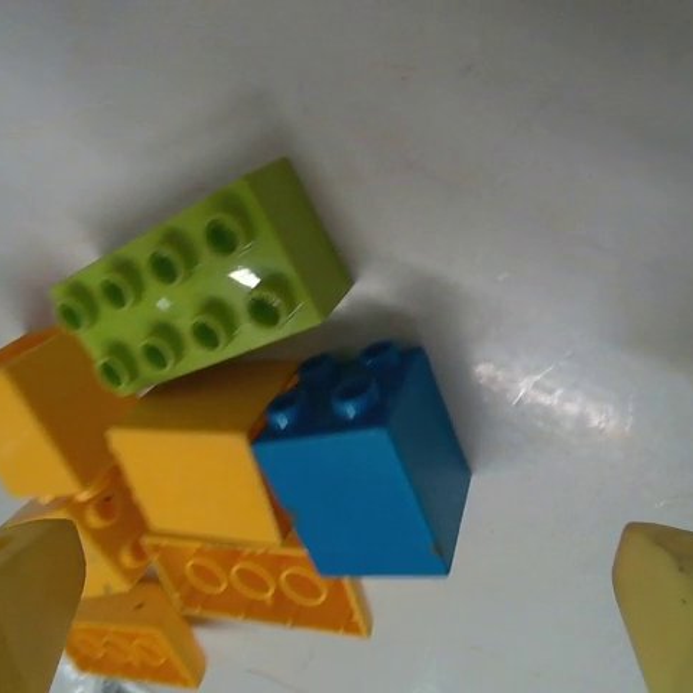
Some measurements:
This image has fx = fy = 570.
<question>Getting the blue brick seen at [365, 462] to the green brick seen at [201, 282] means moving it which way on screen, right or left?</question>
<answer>left</answer>
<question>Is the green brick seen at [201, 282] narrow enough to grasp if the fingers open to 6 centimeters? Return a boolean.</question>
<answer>true</answer>
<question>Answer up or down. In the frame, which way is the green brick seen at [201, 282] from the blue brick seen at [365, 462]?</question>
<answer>up</answer>
